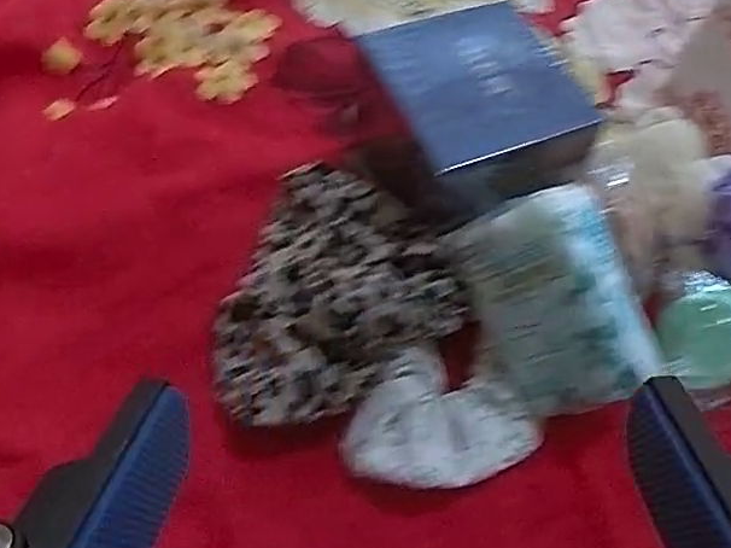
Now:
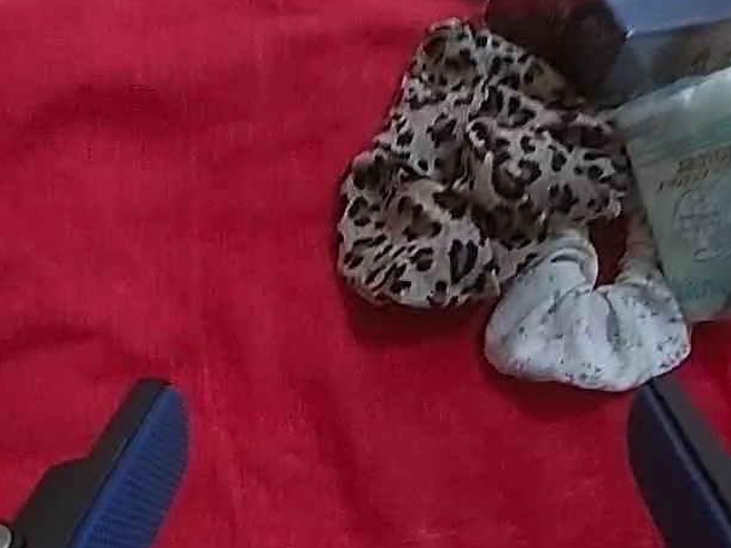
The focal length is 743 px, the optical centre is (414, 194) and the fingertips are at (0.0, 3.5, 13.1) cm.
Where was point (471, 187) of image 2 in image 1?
[311, 322]
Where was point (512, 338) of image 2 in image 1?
[360, 447]
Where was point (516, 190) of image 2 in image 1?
[347, 323]
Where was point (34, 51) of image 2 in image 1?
out of view
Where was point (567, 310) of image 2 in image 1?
[407, 420]
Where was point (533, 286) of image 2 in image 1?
[379, 400]
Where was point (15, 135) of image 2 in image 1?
out of view
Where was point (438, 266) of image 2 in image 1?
[288, 391]
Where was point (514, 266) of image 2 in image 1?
[357, 385]
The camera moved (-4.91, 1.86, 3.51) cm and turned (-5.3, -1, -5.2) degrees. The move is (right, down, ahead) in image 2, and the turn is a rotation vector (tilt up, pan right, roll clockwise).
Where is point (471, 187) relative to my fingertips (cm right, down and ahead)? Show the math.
In image 1: (311, 322)
Lens distortion: small
With the camera's turn undone = (311, 322) rotated by (5.3, 1, 5.2) degrees = (317, 243)
Disparity in x = 317 - 471 = -154 px
Pixels from centre = 317 - 414 = -97 px
Depth = (focal length * move right - pixels from centre * move ahead) / disparity = (743 * (-4.91) - (-97) * 3.51) / (-154) = (-3648.13 - (-340.47)) / (-154) = -3307.66 / (-154) = 21.5 cm
Right of the camera = (x - centre x) * depth / focal length = (471 - 414) * 21.5 / 743 = 1.6 cm
Down from the camera = (y - centre y) * depth / focal length = (187 - 194) * 21.5 / 743 = -0.2 cm
Offset = (right, down, depth) - fingertips = (1.6, -0.2, 21.5) - (0.0, 3.5, 13.1) = (1.6, -3.7, 8.4) cm
Would closing now pinch that exact spot? no
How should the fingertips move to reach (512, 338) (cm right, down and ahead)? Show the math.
In image 1: (360, 447)
Lens distortion: small
With the camera's turn undone = (360, 447) rotated by (5.3, 1, 5.2) degrees = (355, 367)
Disparity in x = 355 - 512 = -157 px
Pixels from centre = 355 - 414 = -59 px
Depth = (focal length * move right - pixels from centre * move ahead) / disparity = (743 * (-4.91) - (-59) * 3.51) / (-157) = (-3648.13 - (-207.09)) / (-157) = -3441.04 / (-157) = 21.9 cm
Right of the camera = (x - centre x) * depth / focal length = (512 - 414) * 21.9 / 743 = 2.9 cm
Down from the camera = (y - centre y) * depth / focal length = (338 - 194) * 21.9 / 743 = 4.2 cm
Offset = (right, down, depth) - fingertips = (2.9, 4.2, 21.9) - (0.0, 3.5, 13.1) = (2.9, 0.7, 8.8) cm
Would closing now pinch that exact spot? no
